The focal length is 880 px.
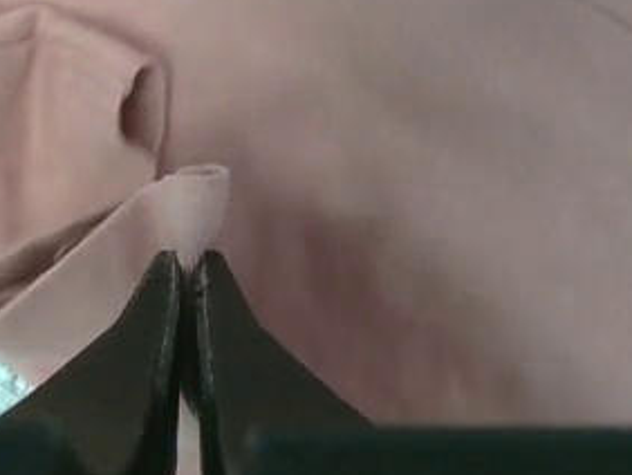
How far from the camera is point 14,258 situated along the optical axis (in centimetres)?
18.1

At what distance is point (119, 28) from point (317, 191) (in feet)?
0.165

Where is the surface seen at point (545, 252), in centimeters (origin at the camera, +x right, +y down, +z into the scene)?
(4.0, 0.2, 16.2)

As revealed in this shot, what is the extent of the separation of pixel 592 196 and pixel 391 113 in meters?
0.037

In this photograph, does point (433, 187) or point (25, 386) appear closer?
point (433, 187)

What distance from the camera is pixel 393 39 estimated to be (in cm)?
15.9

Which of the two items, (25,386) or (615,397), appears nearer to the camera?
(615,397)

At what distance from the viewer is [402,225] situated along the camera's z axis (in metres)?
0.167

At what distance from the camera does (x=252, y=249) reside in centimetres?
17.6

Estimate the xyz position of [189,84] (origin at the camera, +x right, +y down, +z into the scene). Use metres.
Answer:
(-0.025, -0.030, 0.169)

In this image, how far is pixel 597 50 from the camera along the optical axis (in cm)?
15.4

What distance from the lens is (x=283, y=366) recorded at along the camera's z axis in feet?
0.315

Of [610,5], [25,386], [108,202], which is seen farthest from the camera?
[25,386]

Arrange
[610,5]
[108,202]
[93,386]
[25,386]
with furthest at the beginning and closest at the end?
[25,386] > [108,202] > [610,5] > [93,386]

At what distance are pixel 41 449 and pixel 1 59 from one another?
0.152 m

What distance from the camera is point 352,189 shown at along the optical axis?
168 millimetres

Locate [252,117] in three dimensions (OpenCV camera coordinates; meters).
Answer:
(-0.012, -0.023, 0.169)

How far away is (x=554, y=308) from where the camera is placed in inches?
6.61

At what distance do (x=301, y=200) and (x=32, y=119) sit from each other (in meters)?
0.059

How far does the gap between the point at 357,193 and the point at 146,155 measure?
4.1 cm

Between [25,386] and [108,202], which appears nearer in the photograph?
[108,202]

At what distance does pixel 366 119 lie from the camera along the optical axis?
0.164 m
